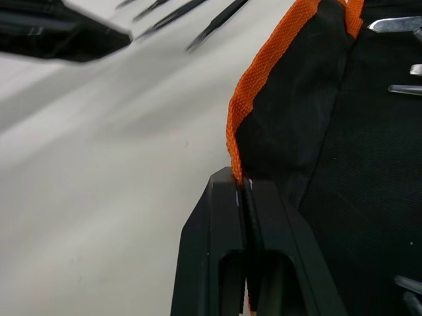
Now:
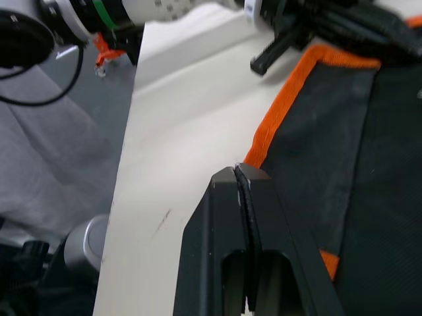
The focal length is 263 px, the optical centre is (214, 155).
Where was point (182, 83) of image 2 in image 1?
[40, 154]
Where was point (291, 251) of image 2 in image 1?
on the gripper
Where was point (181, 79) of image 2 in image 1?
[38, 149]
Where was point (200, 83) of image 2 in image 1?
[58, 153]
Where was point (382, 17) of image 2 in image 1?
moved
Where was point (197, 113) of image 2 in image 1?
[55, 193]
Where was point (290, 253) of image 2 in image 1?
on the gripper
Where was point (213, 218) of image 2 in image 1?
on the gripper
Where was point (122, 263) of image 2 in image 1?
out of view
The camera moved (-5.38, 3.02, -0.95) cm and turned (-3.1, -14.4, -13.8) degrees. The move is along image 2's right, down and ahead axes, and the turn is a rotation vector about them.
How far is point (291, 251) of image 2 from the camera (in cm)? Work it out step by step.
In image 1: it moves with the camera, so can't triangulate
Depth: about 5.8 cm
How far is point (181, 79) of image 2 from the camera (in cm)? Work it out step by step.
In image 1: (38, 149)
Lens distortion: small
Corrected for the turn = (38, 149) rotated by (3.1, 14.4, 13.8) degrees = (127, 107)
Disparity in x = 127 - 181 = -54 px
Pixels from centre = 127 - 214 = -87 px
Depth = (focal length * move right - pixels from centre * move ahead) / disparity = (263 * (-5.38) - (-87) * (-0.95)) / (-54) = (-1414.94 - 82.65) / (-54) = -1497.59 / (-54) = 27.7 cm
